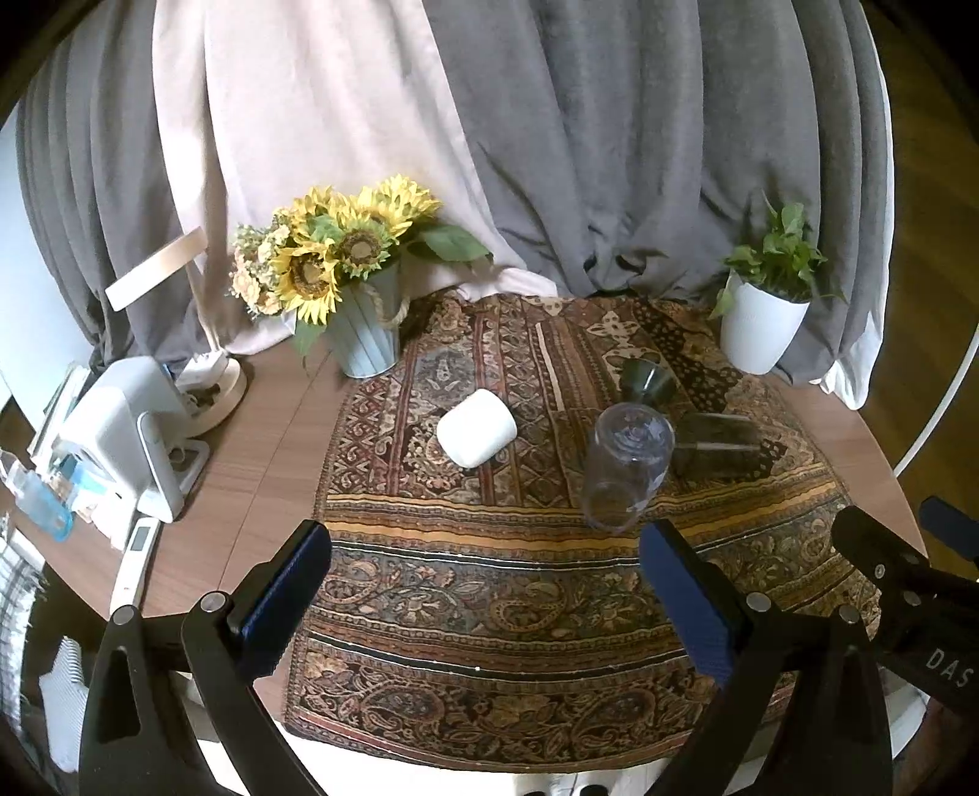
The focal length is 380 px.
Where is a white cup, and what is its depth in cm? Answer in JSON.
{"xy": [474, 429], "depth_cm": 37.9}
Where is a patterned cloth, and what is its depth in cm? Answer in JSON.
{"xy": [477, 628], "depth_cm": 28.4}
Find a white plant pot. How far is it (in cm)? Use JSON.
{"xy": [759, 327], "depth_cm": 42.8}
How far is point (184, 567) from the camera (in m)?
0.318
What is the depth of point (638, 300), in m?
0.614
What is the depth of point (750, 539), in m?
0.309
